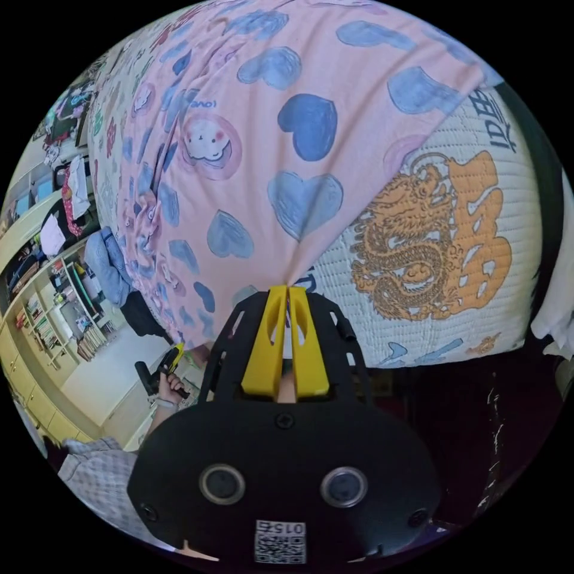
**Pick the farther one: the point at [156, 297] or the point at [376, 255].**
The point at [156, 297].

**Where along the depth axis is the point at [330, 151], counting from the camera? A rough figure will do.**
10 cm.

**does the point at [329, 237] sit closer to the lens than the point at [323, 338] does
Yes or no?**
No.

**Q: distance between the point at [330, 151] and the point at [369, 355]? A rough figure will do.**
21 cm.

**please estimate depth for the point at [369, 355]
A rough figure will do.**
18 cm.

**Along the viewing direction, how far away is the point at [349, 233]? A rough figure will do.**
13 cm.

